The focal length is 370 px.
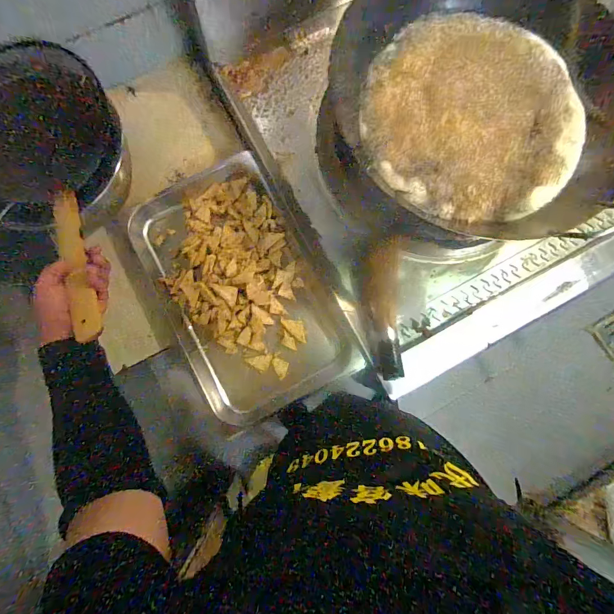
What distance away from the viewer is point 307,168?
2.689 feet

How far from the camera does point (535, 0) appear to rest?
27.64 inches

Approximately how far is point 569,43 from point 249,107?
0.65 m

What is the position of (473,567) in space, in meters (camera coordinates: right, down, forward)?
(0.228, 0.358, 0.504)

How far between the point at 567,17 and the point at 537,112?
0.18 metres

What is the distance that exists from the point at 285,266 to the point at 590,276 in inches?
25.80

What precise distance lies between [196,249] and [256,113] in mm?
341

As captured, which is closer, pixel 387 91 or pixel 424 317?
pixel 387 91

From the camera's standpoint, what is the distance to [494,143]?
2.253 feet

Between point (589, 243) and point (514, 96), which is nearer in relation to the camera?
point (514, 96)

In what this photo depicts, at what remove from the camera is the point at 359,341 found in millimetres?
731

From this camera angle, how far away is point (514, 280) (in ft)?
2.68

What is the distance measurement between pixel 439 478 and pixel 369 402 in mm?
382

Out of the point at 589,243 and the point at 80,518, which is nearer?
the point at 80,518

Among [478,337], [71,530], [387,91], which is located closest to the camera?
[71,530]

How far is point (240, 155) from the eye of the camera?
2.712 feet

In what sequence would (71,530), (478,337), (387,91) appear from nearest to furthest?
1. (71,530)
2. (387,91)
3. (478,337)

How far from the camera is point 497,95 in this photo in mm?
697

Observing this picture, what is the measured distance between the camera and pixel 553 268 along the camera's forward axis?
31.76 inches

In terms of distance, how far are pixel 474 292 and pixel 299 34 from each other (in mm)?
704

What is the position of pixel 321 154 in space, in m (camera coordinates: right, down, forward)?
(0.033, -0.339, 0.818)

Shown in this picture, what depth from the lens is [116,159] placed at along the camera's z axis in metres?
0.67

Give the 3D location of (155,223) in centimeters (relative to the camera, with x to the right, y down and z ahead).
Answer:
(-33.0, -18.2, 79.9)
